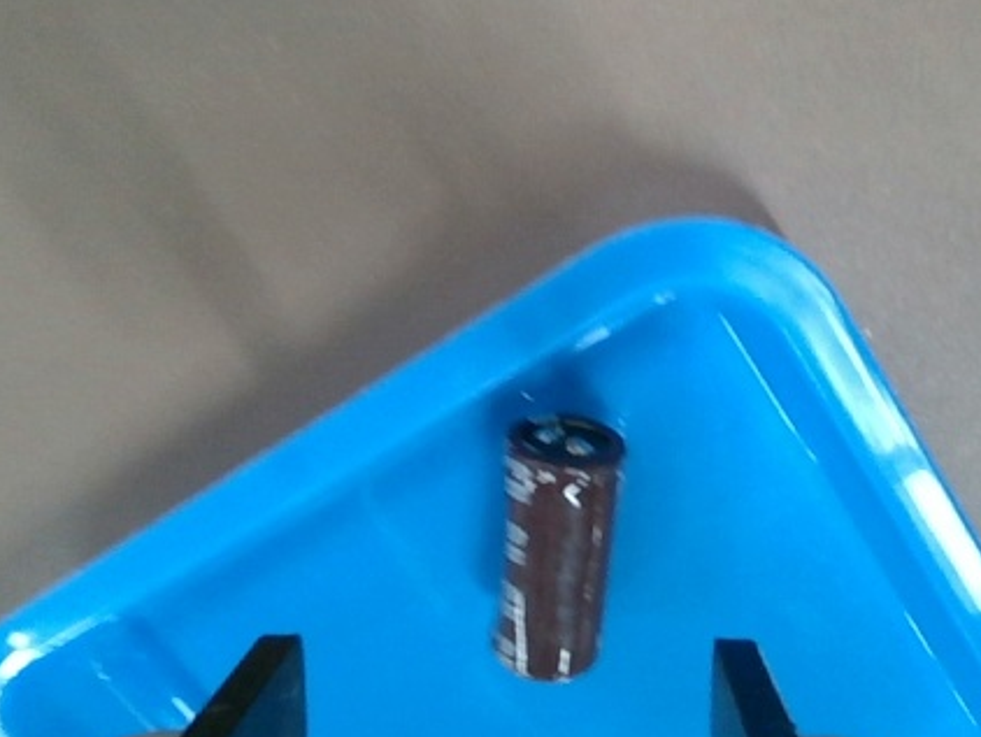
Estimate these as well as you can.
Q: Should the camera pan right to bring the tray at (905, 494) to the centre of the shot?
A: yes
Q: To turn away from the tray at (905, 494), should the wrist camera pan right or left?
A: left
